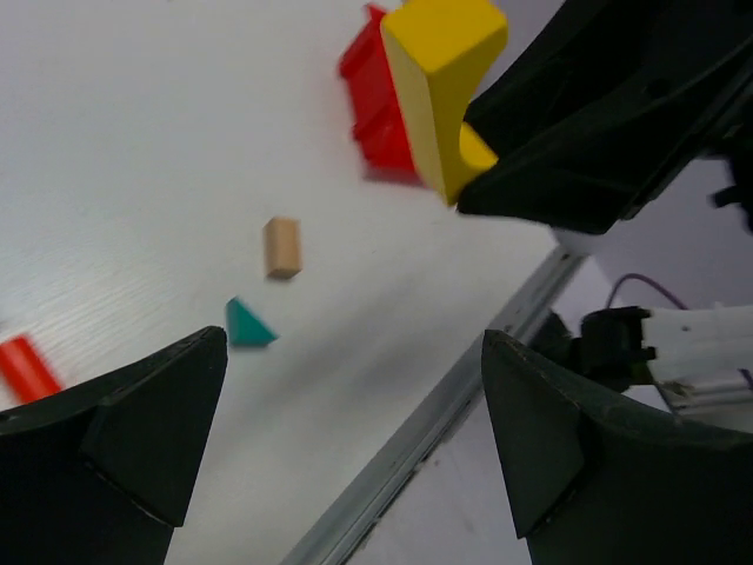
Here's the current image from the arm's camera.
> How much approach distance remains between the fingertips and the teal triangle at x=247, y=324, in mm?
Something like 129 mm.
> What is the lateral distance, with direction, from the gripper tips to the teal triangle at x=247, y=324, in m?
Estimate: 0.092 m left.
